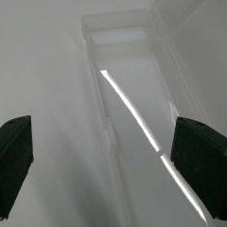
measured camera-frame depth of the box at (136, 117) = 18 centimeters
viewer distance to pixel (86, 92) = 19 centimeters
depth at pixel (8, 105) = 17 centimeters
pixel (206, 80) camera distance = 20 centimeters
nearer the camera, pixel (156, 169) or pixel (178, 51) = pixel (156, 169)
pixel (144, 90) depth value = 20 centimeters
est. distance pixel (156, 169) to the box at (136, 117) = 5 centimeters
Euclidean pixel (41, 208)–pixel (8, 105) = 9 centimeters
